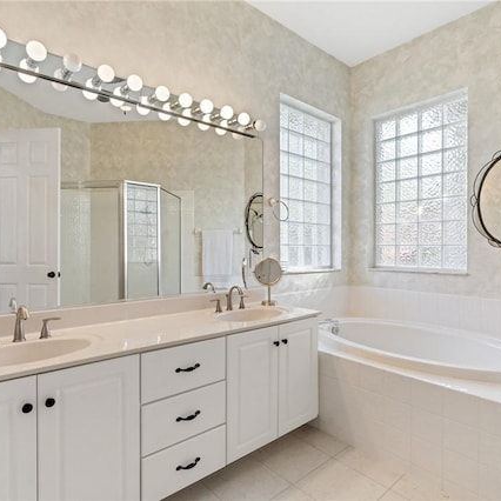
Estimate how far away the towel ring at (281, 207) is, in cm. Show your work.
Edges: (270, 197), (288, 220)
Real span ≈ 23.1 cm
Apparent span = sqrt((288 - 270)^2 + (220 - 197)^2) = 29 px
Focal length ≈ 350 px
Distance from the camera = focal length * real span / apparent span = 350 * 23.1 / 29 = 278.8 cm
